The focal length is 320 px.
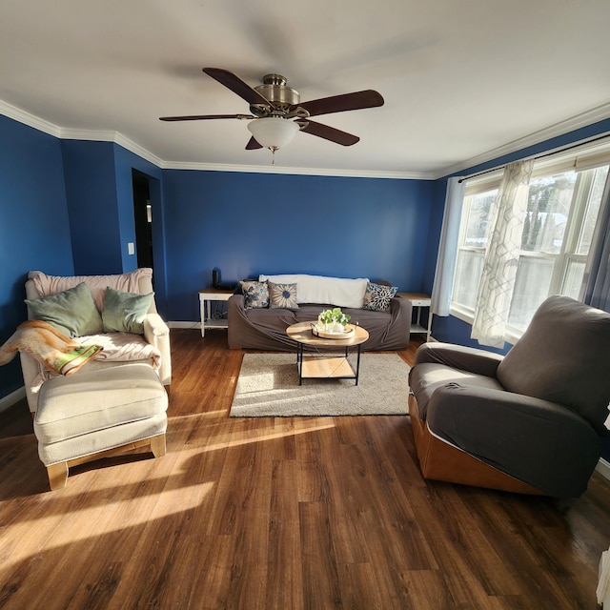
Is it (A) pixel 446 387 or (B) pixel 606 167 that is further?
(B) pixel 606 167

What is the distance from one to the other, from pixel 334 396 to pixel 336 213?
268 cm

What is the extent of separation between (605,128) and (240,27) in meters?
2.40

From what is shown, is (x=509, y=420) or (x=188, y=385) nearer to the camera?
(x=509, y=420)

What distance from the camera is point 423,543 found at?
1.50 m

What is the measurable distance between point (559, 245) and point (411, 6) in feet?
7.31

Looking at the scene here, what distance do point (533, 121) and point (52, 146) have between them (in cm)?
404

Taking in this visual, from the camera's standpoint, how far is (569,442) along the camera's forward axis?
1.57m

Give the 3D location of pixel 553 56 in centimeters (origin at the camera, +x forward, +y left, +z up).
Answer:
(151, -117, 117)

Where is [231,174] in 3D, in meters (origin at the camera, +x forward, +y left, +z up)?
(4.32, 0.99, 1.75)

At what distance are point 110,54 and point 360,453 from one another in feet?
8.69

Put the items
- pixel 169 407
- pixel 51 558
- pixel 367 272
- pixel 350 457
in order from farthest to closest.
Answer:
pixel 367 272
pixel 169 407
pixel 350 457
pixel 51 558

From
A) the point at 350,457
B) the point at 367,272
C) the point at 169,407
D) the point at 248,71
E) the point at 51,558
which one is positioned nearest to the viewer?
the point at 51,558

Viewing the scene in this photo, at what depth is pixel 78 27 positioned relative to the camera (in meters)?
1.39

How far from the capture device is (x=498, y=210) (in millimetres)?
2943

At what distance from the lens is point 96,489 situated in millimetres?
1751

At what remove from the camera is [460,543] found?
4.95ft

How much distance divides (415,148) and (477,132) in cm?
63

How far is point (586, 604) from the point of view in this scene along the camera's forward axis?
4.14ft

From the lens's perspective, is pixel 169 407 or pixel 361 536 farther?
pixel 169 407

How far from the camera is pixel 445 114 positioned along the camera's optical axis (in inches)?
90.4

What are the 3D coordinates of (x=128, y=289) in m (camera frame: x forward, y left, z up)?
(3.05, 1.68, 0.15)

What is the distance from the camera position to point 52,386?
1880 millimetres
